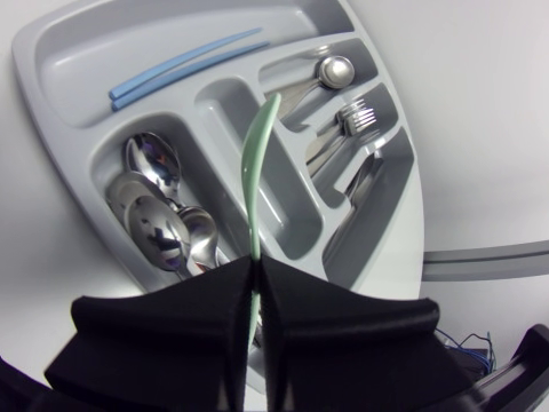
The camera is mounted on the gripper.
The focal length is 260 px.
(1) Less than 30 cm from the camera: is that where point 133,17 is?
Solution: Yes.
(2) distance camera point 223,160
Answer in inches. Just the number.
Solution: 5.5
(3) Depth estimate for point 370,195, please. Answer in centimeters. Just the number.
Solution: 31.2
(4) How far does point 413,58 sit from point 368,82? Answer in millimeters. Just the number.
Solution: 348
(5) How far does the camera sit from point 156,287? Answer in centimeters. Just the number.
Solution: 11.5
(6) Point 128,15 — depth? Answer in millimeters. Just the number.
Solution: 118
